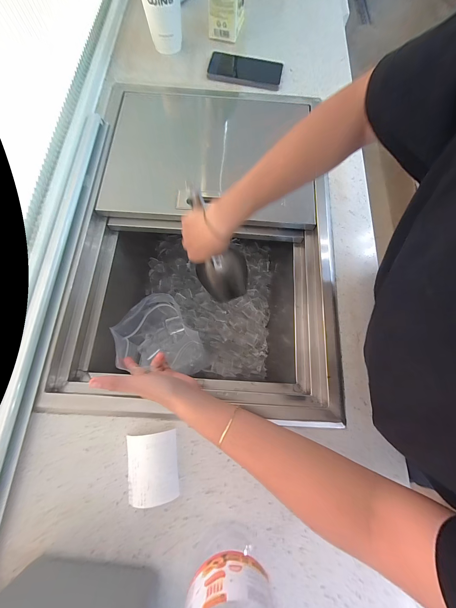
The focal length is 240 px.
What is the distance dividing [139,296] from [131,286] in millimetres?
36

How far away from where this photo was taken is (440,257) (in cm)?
18.2

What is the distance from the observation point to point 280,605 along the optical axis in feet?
0.889

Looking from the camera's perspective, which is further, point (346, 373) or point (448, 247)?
point (346, 373)

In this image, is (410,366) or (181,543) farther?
(181,543)

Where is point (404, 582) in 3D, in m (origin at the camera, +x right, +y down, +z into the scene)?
(0.130, 0.205, 0.173)

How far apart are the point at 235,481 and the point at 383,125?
45.3 centimetres

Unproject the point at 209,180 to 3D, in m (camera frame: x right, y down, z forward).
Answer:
(-0.051, -0.348, 0.663)

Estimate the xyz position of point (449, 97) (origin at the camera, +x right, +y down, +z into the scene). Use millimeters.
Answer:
(181, -169, 192)

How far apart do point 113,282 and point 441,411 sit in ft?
2.223

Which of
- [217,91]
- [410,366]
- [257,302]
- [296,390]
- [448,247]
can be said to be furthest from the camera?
[257,302]

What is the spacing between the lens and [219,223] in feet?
1.013

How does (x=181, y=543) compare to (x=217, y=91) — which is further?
(x=217, y=91)

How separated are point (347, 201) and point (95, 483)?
588 mm

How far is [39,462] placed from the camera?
1.010ft

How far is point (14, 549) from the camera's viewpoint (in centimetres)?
27.9

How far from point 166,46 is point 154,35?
2.6 cm

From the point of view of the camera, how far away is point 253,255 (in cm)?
69.5

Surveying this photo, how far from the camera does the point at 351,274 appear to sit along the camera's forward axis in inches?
15.60

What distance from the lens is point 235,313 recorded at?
0.662m

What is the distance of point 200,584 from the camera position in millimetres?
218

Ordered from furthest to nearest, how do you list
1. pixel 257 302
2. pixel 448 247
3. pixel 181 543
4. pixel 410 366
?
pixel 257 302 → pixel 181 543 → pixel 410 366 → pixel 448 247

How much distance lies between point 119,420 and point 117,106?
24.40 inches
